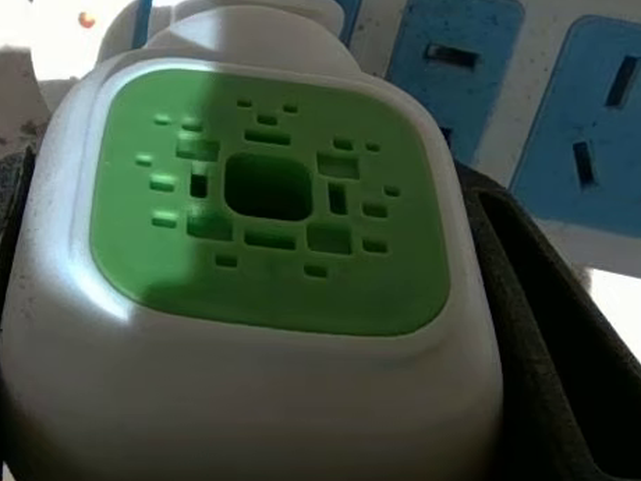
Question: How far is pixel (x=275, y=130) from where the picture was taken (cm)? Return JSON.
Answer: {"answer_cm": 9.0}

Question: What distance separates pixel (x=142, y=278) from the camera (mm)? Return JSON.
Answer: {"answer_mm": 78}

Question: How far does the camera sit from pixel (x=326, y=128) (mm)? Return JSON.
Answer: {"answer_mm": 92}

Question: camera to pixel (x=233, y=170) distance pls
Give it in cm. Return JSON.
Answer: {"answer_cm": 8.8}

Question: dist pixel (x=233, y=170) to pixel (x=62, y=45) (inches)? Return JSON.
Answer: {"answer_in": 3.6}

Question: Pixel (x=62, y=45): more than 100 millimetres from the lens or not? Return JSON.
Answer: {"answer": true}

